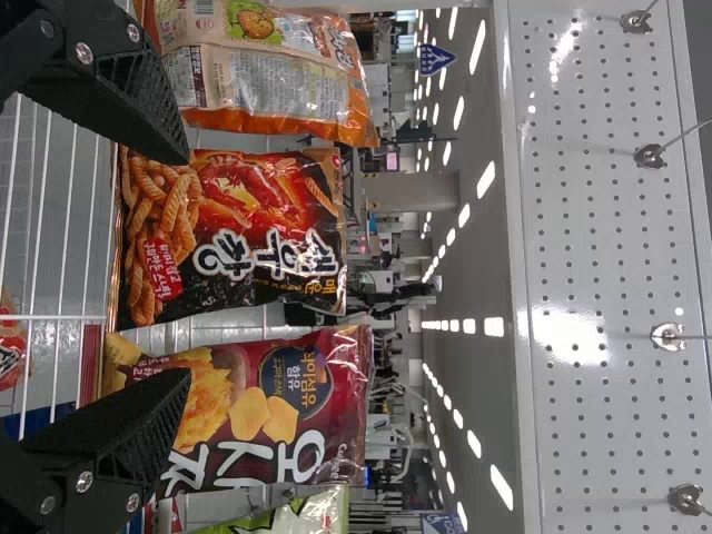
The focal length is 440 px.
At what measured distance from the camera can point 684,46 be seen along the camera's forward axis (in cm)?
43.7

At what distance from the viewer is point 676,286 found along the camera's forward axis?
41.0 centimetres

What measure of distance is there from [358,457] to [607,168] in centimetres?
37.5

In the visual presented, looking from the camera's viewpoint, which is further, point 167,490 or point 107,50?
point 167,490

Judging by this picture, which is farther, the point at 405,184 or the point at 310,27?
the point at 405,184

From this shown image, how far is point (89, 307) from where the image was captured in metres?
0.332

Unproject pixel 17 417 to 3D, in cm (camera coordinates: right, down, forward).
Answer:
(-21.3, 9.5, 27.0)

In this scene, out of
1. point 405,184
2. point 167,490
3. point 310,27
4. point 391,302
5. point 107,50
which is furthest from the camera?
point 405,184

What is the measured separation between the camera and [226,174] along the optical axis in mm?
380

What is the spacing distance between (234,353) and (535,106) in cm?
37.8

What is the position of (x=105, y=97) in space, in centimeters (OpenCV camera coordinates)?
(-7.1, -4.6, 12.0)

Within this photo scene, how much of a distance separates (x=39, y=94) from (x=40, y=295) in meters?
0.222

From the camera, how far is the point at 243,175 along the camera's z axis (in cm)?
38.5

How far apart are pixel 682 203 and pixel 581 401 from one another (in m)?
0.215

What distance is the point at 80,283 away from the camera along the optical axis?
1.065ft

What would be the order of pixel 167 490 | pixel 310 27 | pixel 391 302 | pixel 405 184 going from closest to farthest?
pixel 167 490 → pixel 310 27 → pixel 391 302 → pixel 405 184

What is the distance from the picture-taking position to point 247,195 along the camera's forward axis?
383 millimetres

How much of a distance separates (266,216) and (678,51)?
44.0 centimetres

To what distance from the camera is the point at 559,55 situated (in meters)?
0.451

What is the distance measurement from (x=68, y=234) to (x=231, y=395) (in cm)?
17.1

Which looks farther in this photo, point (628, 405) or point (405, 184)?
point (405, 184)

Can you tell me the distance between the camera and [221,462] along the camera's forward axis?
13.58 inches

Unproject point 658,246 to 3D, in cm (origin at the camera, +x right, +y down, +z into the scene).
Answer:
(28.5, -1.7, 41.7)
